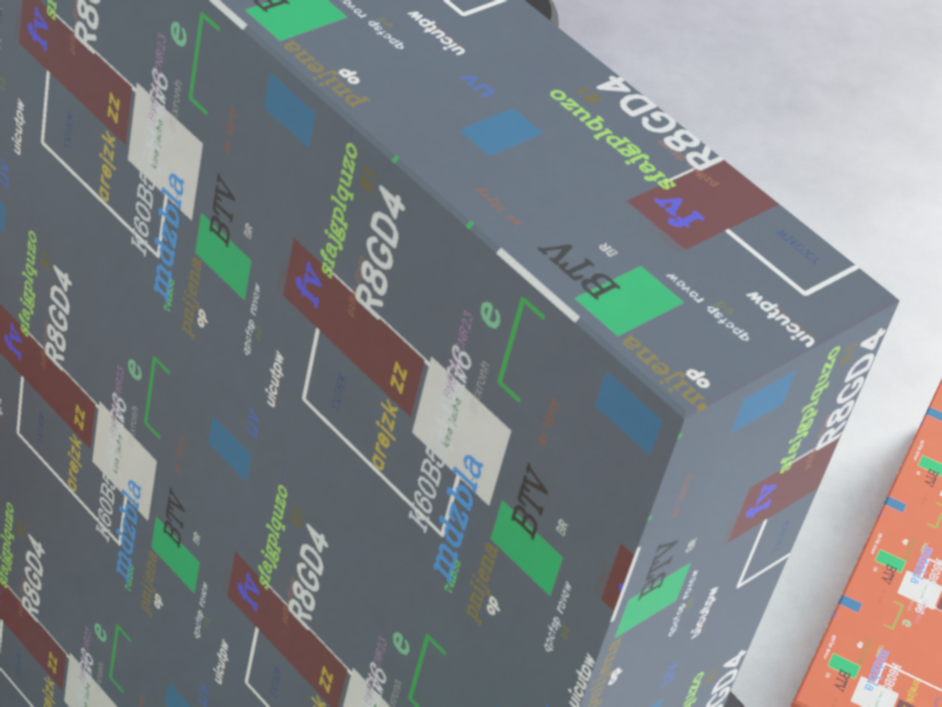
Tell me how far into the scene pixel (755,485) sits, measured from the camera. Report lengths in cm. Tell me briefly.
Roughly 39.6 centimeters from the viewpoint.
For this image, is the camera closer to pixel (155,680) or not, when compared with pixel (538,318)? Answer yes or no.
no
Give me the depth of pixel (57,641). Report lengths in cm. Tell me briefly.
Approximately 56.1 centimeters.
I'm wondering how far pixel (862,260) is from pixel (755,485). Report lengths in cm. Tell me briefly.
55.8 centimeters
